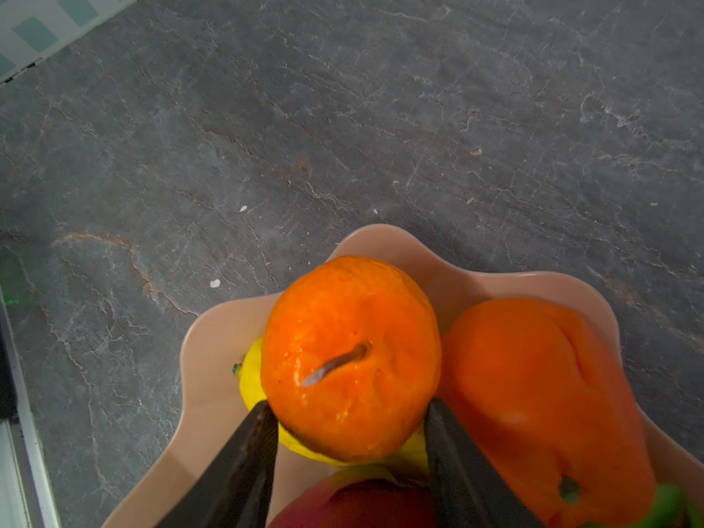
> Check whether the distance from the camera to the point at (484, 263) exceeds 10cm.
yes
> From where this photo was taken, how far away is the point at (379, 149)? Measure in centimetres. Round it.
24cm
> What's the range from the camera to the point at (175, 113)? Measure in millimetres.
278mm
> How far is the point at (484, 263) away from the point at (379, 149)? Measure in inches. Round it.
5in
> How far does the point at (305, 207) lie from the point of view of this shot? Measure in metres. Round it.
0.23m
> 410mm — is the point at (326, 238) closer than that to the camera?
yes
